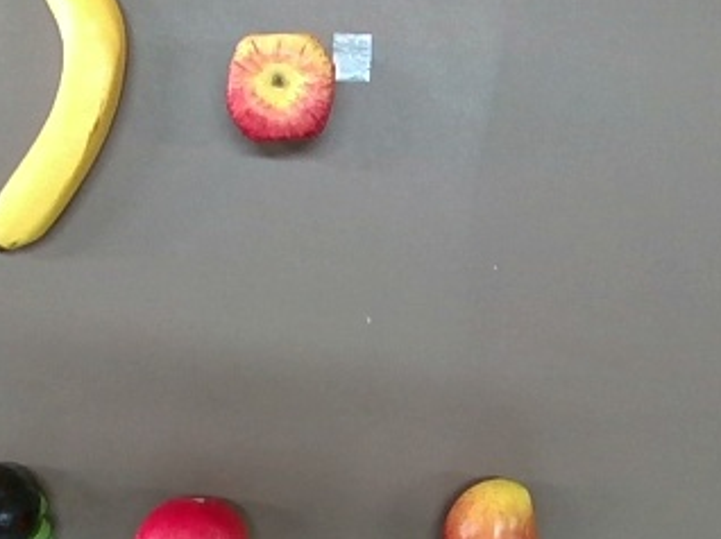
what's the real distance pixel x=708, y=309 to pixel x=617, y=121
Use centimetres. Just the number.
14
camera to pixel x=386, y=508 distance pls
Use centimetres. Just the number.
59
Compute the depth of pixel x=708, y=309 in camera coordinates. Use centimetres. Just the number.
59
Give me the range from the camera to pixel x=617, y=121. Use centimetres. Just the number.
58
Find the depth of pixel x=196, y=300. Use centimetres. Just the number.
57
